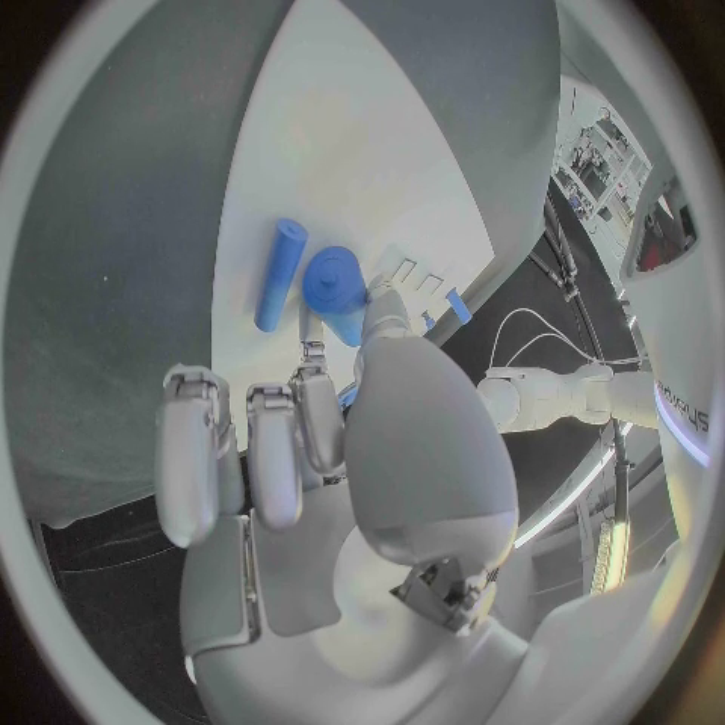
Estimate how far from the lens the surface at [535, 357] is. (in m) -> Roughly 0.583 meters from the viewpoint.
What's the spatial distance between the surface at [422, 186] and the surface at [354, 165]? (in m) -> The distance is about 0.054 meters.
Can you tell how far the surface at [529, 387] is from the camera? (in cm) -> About 33.0 centimeters from the camera.
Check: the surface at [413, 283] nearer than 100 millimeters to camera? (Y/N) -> N
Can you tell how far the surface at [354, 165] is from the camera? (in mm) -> I'd estimate 76 millimeters.
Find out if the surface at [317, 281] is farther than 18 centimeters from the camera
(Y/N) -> N
